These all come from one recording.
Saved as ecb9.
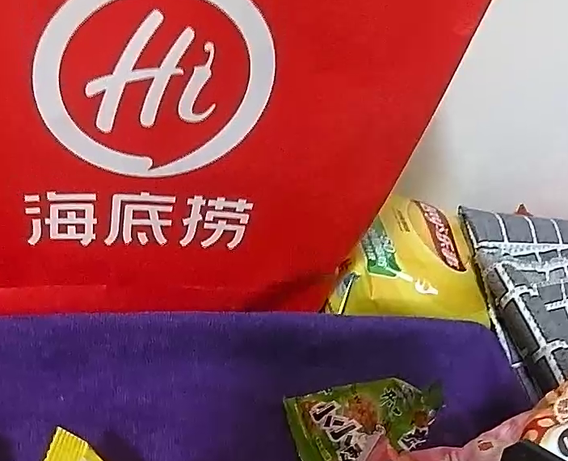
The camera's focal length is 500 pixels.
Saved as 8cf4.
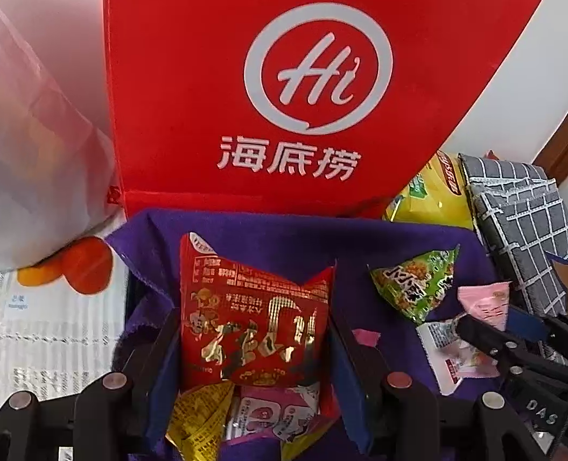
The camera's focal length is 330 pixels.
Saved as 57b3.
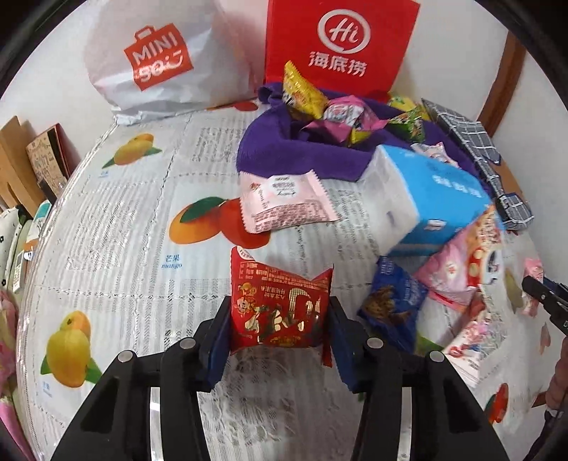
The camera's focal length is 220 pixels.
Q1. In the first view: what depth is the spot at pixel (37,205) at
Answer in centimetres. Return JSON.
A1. {"estimate_cm": 18.2}

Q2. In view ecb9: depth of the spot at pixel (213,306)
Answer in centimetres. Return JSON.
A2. {"estimate_cm": 24.6}

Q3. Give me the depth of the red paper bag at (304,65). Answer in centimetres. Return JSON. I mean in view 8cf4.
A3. {"estimate_cm": 15.8}

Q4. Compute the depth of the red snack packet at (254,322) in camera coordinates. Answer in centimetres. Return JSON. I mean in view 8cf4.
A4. {"estimate_cm": 9.3}

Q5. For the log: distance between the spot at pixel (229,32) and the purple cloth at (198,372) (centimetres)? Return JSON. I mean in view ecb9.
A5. {"estimate_cm": 16.5}

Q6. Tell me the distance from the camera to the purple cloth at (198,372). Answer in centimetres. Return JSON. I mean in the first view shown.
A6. {"estimate_cm": 24.2}

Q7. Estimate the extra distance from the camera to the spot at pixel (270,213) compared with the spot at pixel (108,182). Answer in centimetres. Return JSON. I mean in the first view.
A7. {"estimate_cm": 3.2}

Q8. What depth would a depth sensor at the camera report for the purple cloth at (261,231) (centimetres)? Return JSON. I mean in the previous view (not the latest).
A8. {"estimate_cm": 25.0}

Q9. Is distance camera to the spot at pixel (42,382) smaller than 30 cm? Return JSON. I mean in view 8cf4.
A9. {"estimate": true}

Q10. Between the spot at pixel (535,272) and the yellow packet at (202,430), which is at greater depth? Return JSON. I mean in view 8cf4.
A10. {"estimate": "spot at pixel (535,272)"}

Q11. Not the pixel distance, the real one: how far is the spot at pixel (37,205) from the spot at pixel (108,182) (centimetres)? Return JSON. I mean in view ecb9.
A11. {"estimate_cm": 3.1}

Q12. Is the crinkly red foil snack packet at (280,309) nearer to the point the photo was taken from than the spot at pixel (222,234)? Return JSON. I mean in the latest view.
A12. {"estimate": true}

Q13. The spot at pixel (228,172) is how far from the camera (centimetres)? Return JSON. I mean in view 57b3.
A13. {"estimate_cm": 20.1}

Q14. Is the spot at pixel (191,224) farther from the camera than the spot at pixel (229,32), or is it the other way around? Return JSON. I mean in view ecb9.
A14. {"estimate": "spot at pixel (191,224)"}

